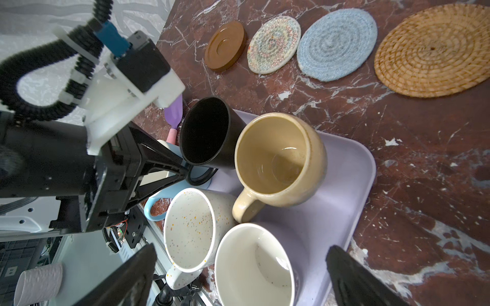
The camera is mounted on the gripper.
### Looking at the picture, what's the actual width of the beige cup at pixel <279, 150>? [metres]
~0.10 metres

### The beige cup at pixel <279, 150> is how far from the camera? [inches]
~10 inches

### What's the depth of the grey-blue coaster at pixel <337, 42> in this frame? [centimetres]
~26 centimetres

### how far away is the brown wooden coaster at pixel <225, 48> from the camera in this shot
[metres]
~0.39 metres

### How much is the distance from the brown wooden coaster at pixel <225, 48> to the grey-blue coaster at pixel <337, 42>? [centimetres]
~23 centimetres

